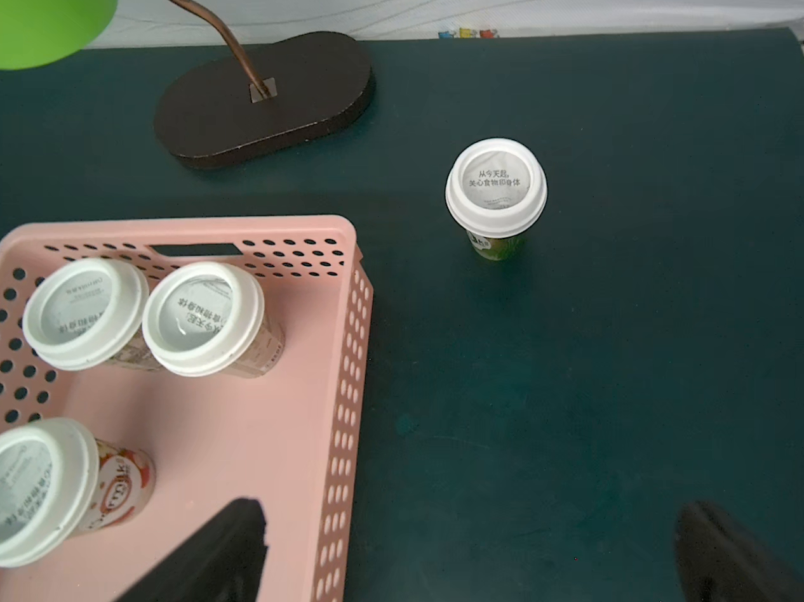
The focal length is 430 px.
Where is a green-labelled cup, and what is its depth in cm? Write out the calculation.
Location: (497, 186)
Edges: (467, 147), (525, 231)
Size in the image = sqrt((525 - 467)^2 + (231 - 147)^2) = 102 px
Actual size ≈ 7.2 cm
Depth = focal length * actual size / size in the image = 430 * 7.2 / 102 = 30.4 cm
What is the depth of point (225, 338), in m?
0.27
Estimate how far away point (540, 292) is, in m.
0.35
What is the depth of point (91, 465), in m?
0.25
